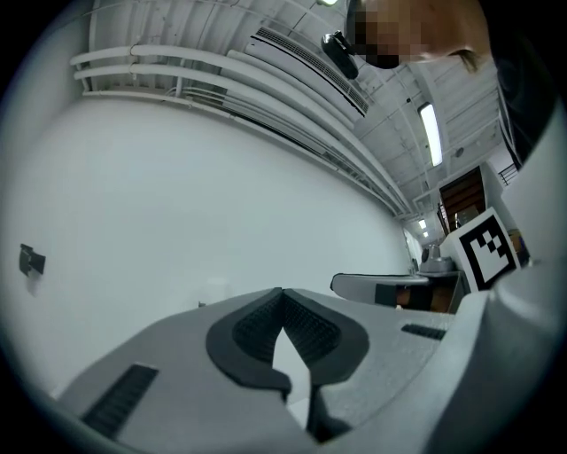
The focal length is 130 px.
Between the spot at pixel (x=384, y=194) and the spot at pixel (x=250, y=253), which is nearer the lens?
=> spot at pixel (x=250, y=253)
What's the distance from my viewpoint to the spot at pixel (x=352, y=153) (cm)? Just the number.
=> 136.5
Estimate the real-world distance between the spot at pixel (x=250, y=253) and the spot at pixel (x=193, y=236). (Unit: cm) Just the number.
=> 30.1
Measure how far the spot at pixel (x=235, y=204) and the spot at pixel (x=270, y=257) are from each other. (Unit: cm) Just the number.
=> 37.5
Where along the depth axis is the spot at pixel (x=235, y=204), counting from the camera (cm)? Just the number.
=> 76.1
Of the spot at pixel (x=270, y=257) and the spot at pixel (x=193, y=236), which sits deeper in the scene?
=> spot at pixel (x=270, y=257)
